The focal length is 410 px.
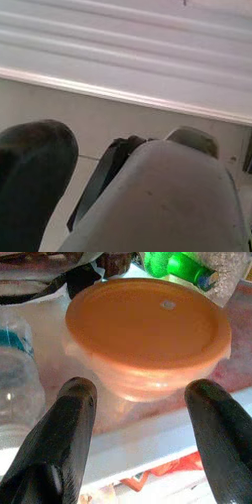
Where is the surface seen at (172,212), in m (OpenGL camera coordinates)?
(0.016, -0.028, -0.137)

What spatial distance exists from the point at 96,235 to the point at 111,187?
3.4 cm

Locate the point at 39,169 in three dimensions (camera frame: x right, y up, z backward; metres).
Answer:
(-0.017, -0.009, -0.087)

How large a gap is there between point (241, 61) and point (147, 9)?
127mm

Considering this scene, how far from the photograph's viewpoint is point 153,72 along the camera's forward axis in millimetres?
479

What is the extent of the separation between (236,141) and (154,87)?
0.156 meters

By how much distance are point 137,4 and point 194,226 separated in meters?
0.385

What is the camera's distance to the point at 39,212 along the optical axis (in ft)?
0.298

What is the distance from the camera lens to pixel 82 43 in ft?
1.599

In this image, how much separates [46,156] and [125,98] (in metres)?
0.403

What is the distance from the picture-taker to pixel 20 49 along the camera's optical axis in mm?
500

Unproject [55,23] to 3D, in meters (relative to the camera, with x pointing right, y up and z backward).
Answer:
(-0.083, 0.123, -0.491)

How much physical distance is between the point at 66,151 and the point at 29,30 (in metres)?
0.421

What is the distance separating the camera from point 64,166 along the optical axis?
105mm

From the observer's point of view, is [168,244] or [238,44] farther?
[238,44]

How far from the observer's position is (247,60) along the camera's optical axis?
1.528ft

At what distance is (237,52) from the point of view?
0.467m

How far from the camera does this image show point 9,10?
0.500 meters

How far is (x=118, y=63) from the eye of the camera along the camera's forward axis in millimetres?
483
